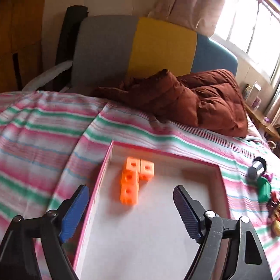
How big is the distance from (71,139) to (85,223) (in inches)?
6.08

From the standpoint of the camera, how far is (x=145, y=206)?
0.520ft

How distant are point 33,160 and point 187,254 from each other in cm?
27.5

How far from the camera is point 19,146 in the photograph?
176mm

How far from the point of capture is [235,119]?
365 millimetres

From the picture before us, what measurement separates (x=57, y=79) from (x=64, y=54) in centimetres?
19.9

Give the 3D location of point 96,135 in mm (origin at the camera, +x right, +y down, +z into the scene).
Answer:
(-79, -9, 231)

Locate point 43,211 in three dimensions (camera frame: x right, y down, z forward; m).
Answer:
(-0.125, 0.091, 0.121)

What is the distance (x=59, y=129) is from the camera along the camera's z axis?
22.6 centimetres

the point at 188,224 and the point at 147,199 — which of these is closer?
the point at 188,224

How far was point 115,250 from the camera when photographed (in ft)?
0.360

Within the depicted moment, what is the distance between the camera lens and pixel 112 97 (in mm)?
325

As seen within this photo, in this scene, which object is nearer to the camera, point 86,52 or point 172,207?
point 172,207

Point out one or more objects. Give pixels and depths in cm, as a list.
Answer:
- pink-rimmed tray (97, 183): 14.3 cm

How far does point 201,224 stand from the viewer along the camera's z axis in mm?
59

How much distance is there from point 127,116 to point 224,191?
0.805 ft

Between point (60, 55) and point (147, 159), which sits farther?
point (60, 55)

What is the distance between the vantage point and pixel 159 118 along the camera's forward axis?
31.7cm
